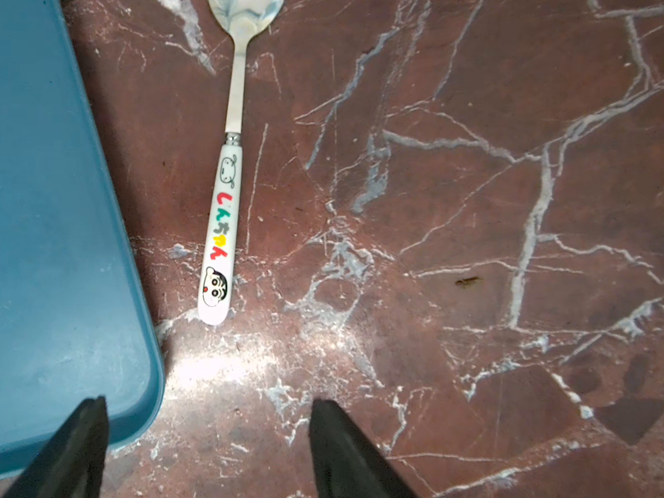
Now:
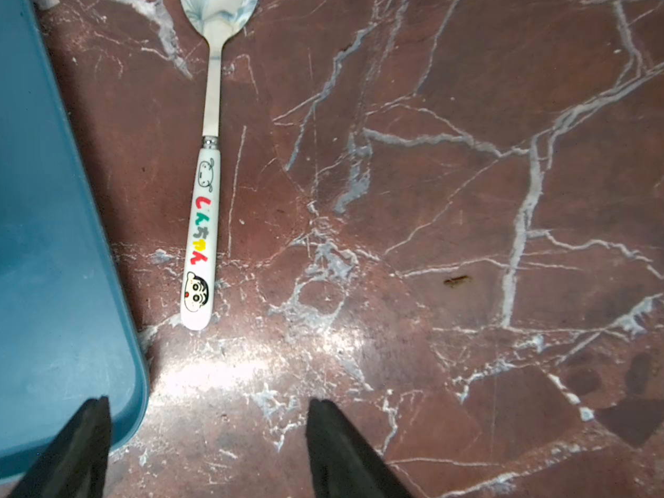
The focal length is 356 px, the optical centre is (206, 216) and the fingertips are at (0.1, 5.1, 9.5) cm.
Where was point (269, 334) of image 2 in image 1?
[284, 330]
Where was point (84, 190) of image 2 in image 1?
[105, 182]
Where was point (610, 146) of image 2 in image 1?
[618, 155]
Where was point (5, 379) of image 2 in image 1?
[17, 371]
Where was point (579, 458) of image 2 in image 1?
[578, 454]
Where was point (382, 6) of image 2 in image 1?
[405, 10]
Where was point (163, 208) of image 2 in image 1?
[182, 203]
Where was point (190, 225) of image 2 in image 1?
[211, 220]
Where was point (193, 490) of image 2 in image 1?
[204, 483]
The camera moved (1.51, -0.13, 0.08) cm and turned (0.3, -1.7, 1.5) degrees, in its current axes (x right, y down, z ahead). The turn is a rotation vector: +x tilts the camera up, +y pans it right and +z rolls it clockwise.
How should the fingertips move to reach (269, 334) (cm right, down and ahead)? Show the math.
Match in image 1: (284, 330)
Lens distortion: small
Without the rotation = (284, 330) rotated by (-0.3, 1.7, -1.5) degrees = (298, 331)
Shift in x = 298 - 269 = 29 px
Pixels from centre = 298 - 206 = 92 px
Depth = (focal length * move right - pixels from centre * move ahead) / shift = (356 * 1.51 - 92 * 0.08) / 29 = (537.56 - 7.36) / 29 = 530.2 / 29 = 18.3 cm
Right of the camera: about 3.2 cm
Down from the camera: about 5.7 cm
Offset = (right, down, depth) - fingertips = (3.2, 5.7, 18.3) - (0.1, 5.1, 9.5) = (3.1, 0.6, 8.8) cm
Between the fingers? no
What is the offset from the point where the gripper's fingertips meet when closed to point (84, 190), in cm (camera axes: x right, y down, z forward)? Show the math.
Match in image 1: (105, 182)
Lens distortion: small
Without the rotation = (105, 182) rotated by (-0.3, 1.7, -1.5) degrees = (116, 187)
Shift in x = 116 - 84 = 32 px
Pixels from centre = 116 - 206 = -90 px
Depth = (focal length * move right - pixels from centre * move ahead) / shift = (356 * 1.51 - (-90) * 0.08) / 32 = (537.56 - (-7.2)) / 32 = 544.76 / 32 = 17.0 cm
Right of the camera = (x - centre x) * depth / focal length = (84 - 206) * 17.0 / 356 = -5.8 cm
Down from the camera = (y - centre y) * depth / focal length = (190 - 216) * 17.0 / 356 = -1.2 cm
Offset = (right, down, depth) - fingertips = (-5.8, -1.2, 17.0) - (0.1, 5.1, 9.5) = (-5.9, -6.3, 7.5) cm
Between the fingers? no
